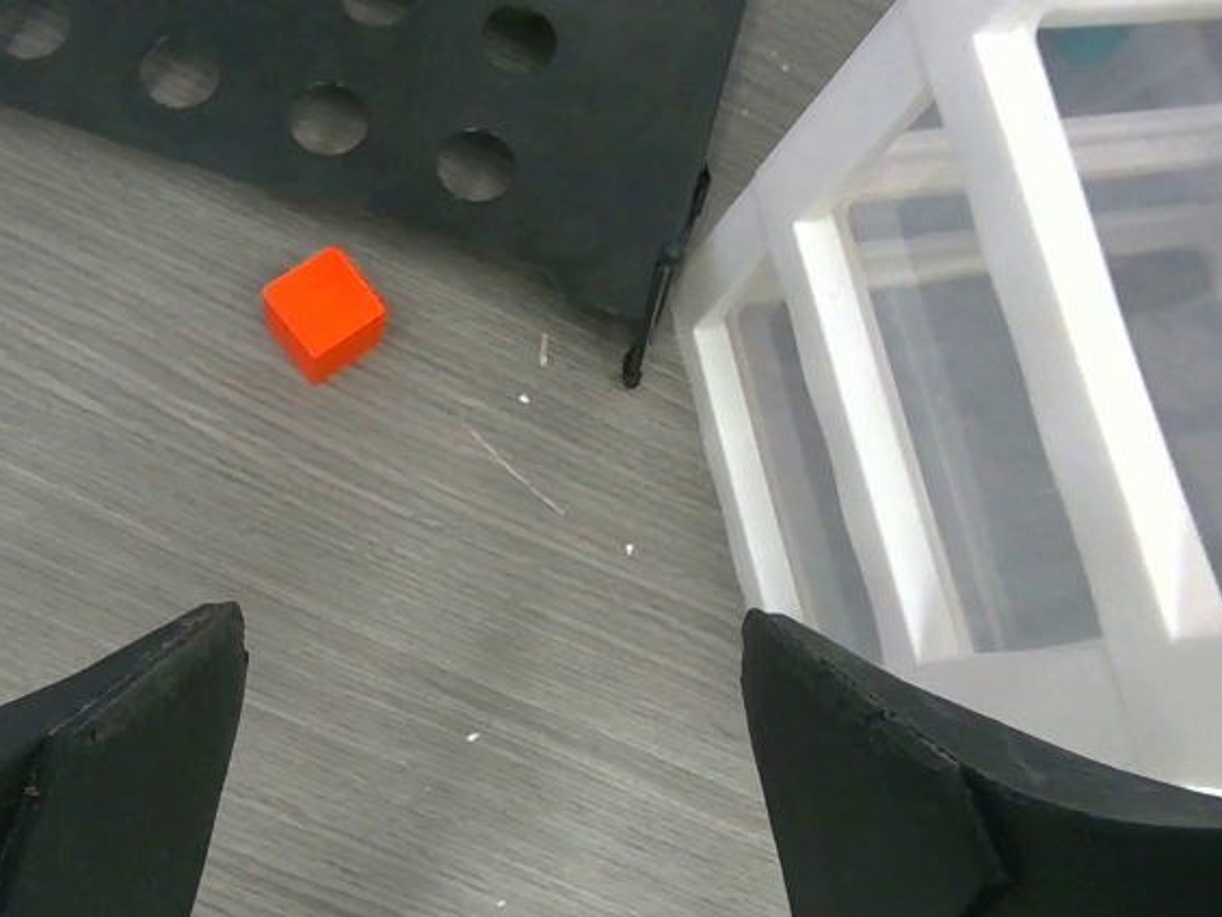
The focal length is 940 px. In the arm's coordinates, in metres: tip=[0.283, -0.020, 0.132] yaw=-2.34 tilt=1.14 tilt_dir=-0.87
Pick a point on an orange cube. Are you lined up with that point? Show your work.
Orange cube: at (325, 312)
Where the gripper would land if lowered vertically: (405, 693)
Error right in the image ≈ -0.027 m
Error up in the image ≈ 0.100 m
Image right, in the arm's axes = (cos(yaw), sin(yaw)) = (cos(-2.34), sin(-2.34)) = (-0.696, -0.718)
Image up, in the arm's axes = (-sin(yaw), cos(yaw)) = (0.718, -0.696)
Move = error right × image right + error up × image up = -0.027 × (-0.696, -0.718) + 0.100 × (0.718, -0.696) = (0.091, -0.050) m
New position = tip + move = (0.283, -0.020) + (0.091, -0.050) = (0.374, -0.070) m
Distance to move = √(0.091² + (-0.050)²) = 0.104 m
Lined up (within 0.02 m)? 0.104 ≥ 0.02, so no
